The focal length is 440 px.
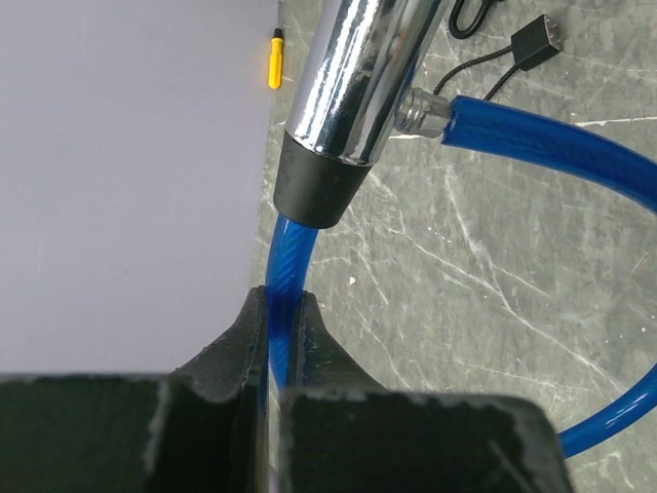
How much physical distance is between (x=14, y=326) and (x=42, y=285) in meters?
0.066

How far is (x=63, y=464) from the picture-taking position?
2.9cm

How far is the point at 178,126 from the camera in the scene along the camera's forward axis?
0.681 metres

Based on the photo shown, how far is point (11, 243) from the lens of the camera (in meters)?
0.573

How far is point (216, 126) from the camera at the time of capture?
0.717 m

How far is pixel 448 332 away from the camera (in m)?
0.451

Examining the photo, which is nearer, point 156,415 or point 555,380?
point 156,415

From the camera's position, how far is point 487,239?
1.393ft

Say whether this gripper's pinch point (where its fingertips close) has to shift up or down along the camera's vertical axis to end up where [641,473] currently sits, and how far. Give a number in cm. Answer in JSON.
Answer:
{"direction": "down", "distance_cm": 14.1}

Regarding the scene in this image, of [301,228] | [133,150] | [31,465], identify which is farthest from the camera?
[133,150]

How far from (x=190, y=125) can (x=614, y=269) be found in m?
0.596

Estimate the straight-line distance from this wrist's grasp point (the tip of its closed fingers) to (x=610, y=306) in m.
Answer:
0.295

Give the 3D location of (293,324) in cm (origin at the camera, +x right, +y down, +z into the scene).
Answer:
(-0.9, 1.9, 10.9)

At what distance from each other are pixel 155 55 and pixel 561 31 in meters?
0.535

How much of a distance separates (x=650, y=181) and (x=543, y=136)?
0.033 m

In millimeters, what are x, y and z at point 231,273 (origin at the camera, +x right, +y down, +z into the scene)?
(-171, 48, 772)

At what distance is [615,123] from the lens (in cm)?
34.4

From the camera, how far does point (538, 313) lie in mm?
381

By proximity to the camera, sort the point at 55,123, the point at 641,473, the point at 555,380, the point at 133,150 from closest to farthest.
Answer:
1. the point at 641,473
2. the point at 555,380
3. the point at 55,123
4. the point at 133,150

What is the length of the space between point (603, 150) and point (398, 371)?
0.420 m

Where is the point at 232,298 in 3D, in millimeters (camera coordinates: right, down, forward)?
(-171, 92, 781)

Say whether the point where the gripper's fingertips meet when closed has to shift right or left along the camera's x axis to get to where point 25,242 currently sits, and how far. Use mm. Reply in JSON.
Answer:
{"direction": "left", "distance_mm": 401}

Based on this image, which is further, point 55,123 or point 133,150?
point 133,150

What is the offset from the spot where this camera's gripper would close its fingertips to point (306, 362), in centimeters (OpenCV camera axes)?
(0.9, 0.4, -6.3)

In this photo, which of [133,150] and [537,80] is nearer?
[537,80]

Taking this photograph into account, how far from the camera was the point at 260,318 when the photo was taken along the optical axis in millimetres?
111

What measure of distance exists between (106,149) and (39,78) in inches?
4.65
